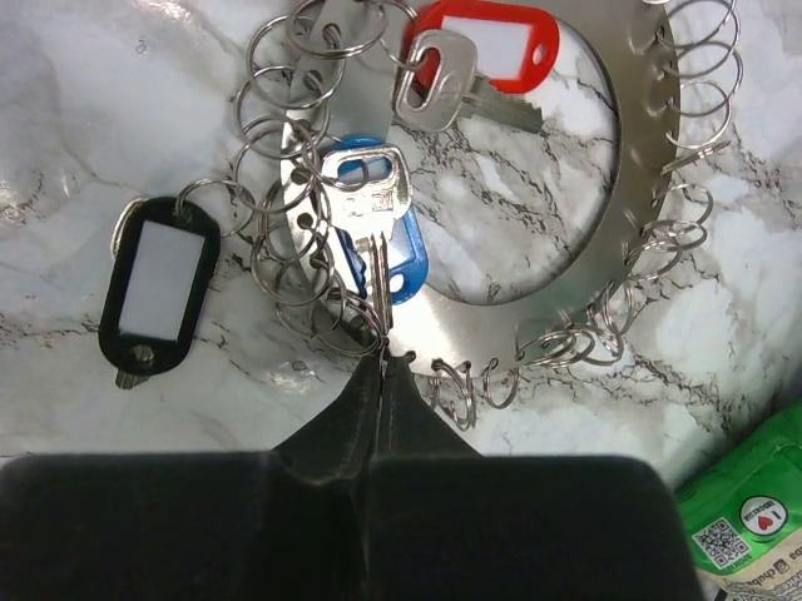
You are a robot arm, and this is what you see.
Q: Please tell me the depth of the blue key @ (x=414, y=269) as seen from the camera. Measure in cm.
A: ~14.7 cm
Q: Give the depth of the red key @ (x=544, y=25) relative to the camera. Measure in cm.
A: ~13.7 cm
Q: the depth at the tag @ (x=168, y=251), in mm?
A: ~125 mm
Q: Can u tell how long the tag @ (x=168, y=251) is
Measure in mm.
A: ~46 mm
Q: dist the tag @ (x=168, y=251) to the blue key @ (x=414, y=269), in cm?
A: ~6.7 cm
